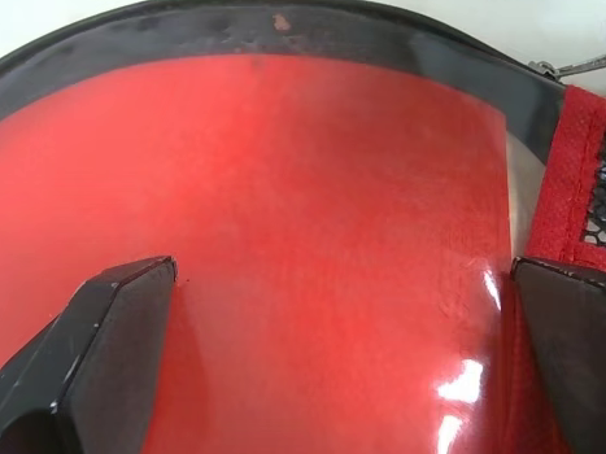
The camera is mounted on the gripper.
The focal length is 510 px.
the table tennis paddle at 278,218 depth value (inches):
4.6
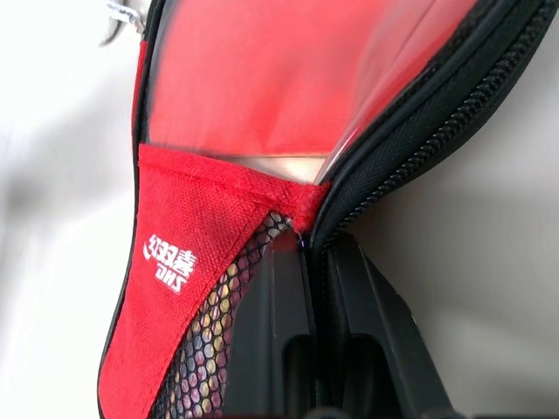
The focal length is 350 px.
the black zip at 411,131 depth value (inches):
2.7
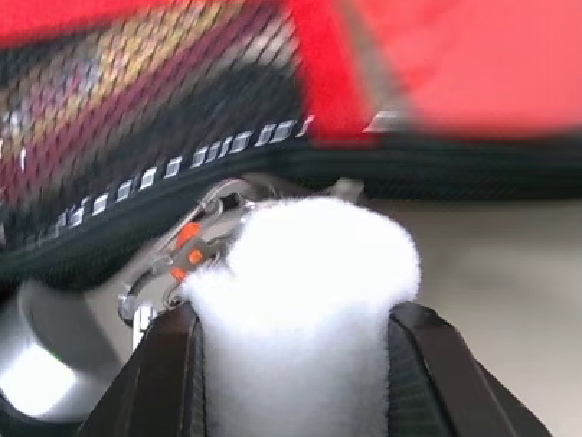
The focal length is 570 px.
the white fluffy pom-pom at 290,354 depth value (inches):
3.2
